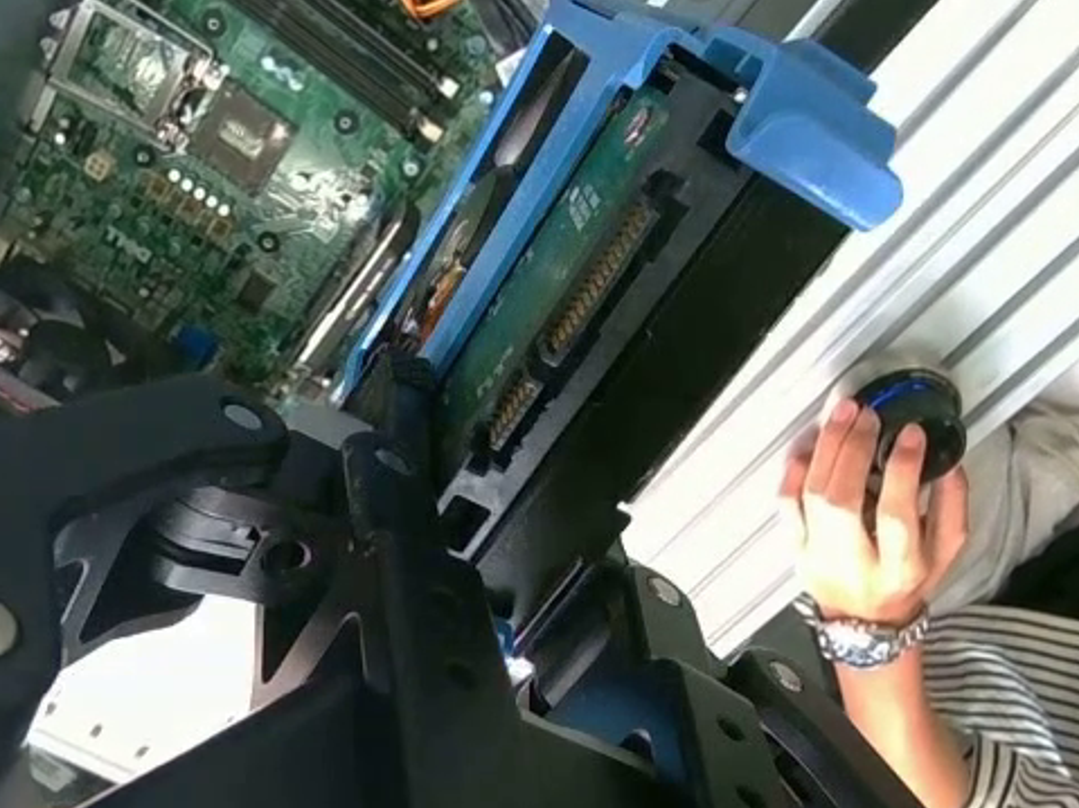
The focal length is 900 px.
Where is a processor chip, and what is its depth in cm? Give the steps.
Pixel: (242, 140)
Edge pixels: (208, 114), (279, 162)
Apparent size = sqrt((279 - 208)^2 + (162 - 114)^2) = 86 px
Physical size: about 4.1 cm
Distance from the camera = focal length * physical size / apparent size = 900 * 4.1 / 86 = 42.9 cm
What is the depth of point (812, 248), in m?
0.108
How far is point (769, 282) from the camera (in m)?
0.111
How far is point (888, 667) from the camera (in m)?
0.587
